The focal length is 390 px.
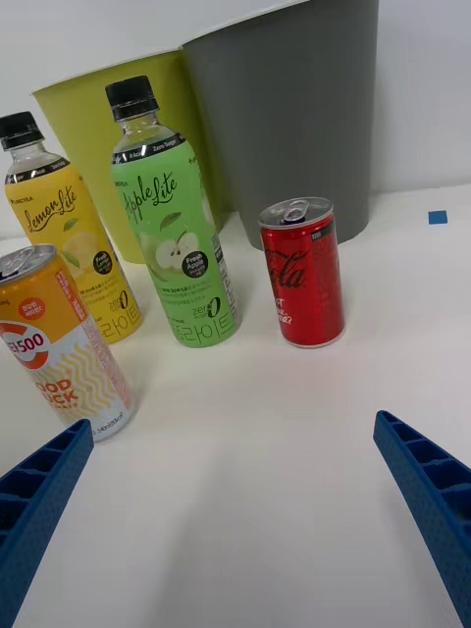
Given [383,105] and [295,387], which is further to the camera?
[383,105]

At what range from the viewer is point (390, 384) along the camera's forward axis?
25.5cm

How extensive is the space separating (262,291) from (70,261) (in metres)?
0.18

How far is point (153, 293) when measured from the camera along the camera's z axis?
445mm

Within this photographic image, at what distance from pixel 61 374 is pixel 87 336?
28 mm

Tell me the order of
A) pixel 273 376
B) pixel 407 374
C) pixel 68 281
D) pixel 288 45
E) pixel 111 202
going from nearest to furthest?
1. pixel 68 281
2. pixel 407 374
3. pixel 273 376
4. pixel 288 45
5. pixel 111 202

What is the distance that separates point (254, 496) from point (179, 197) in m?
0.20

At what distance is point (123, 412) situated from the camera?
272mm

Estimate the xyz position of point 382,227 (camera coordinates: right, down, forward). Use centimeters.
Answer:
(17.5, -10.4, 45.3)

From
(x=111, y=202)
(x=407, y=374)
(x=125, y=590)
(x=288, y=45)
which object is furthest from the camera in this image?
(x=111, y=202)

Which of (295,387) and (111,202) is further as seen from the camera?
(111,202)

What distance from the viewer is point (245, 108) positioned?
1.195 feet

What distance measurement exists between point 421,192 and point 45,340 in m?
0.50

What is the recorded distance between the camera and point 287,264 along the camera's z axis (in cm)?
26.3

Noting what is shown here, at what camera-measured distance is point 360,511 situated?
0.630 ft

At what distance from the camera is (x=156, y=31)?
20.08 inches

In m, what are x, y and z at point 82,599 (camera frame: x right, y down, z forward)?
(-0.075, 0.140, 0.188)

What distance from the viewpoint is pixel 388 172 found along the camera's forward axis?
0.53 meters

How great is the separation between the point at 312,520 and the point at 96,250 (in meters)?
0.27

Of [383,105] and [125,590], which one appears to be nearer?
[125,590]

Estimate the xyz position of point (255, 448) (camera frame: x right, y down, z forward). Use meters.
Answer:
(0.013, 0.083, 0.238)

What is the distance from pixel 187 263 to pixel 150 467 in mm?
146

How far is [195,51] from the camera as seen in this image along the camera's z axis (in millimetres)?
361
